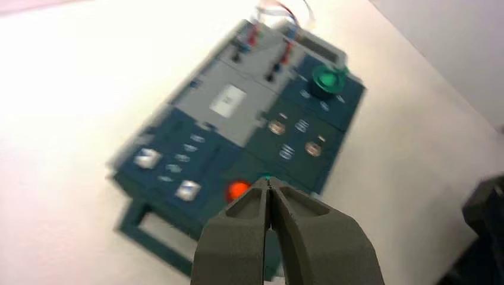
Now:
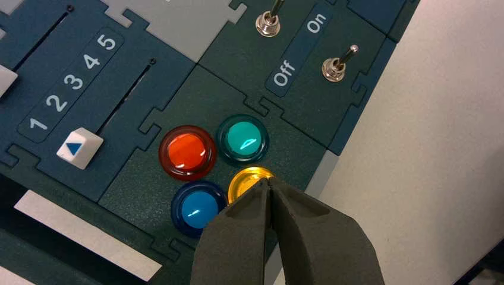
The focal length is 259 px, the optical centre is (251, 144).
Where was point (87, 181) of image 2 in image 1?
[189, 207]
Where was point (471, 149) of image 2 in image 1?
[414, 199]
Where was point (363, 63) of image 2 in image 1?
[328, 145]
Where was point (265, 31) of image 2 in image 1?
[277, 131]
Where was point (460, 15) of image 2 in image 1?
[391, 115]
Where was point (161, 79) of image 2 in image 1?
[225, 156]
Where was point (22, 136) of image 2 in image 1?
[158, 184]
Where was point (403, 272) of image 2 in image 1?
out of view
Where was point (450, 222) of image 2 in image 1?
[409, 251]
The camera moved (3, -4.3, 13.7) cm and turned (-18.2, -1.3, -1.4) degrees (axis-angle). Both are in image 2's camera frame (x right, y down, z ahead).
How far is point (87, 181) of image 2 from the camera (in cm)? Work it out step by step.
Match in image 1: (189, 207)
Lens distortion: small
With the camera's turn undone = (189, 207) rotated by (18.2, 1.3, 1.4) degrees = (196, 122)
Disparity in x = 196 - 87 = 109 px
Pixels from centre = 196 - 251 = -55 px
Depth = (focal length * move right - pixels from centre * move ahead) / disparity = (259 * 3 - (-55) * 13.7) / 109 = (777 - (-753.5)) / 109 = 1530.5 / 109 = 14.0 cm
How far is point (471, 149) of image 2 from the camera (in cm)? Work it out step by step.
Match in image 1: (414, 199)
Lens distortion: small
With the camera's turn undone = (414, 199) rotated by (18.2, 1.3, 1.4) degrees = (419, 120)
Disparity in x = 419 - 471 = -52 px
Pixels from centre = 419 - 251 = 168 px
Depth = (focal length * move right - pixels from centre * move ahead) / disparity = (259 * 3 - 168 * 13.7) / (-52) = (777 - 2301.6) / (-52) = -1524.6 / (-52) = 29.3 cm
